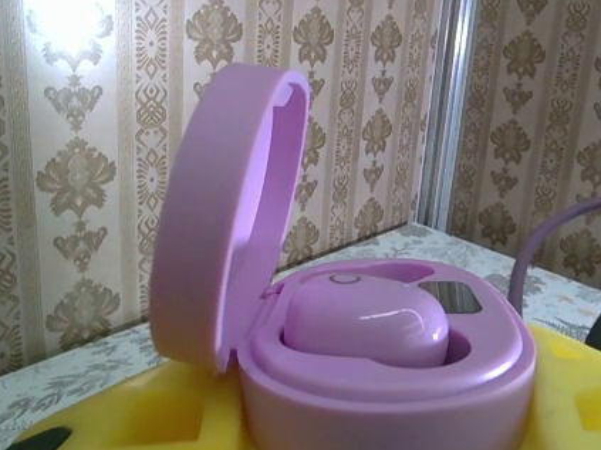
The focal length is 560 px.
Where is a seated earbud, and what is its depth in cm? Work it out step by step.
Position in the image: (341, 314)
Edges: (287, 306), (447, 330)
Apparent size = sqrt((447 - 287)^2 + (330 - 306)^2) = 162 px
True size ≈ 2.1 cm
Depth = focal length * true size / apparent size = 560 * 2.1 / 162 = 7.3 cm
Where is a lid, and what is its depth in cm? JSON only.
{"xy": [225, 215], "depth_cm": 5.5}
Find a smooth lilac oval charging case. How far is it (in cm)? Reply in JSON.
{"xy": [344, 426], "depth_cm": 5.7}
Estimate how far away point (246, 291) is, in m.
0.079
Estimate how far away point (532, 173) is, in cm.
84.4
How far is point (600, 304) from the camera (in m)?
0.699
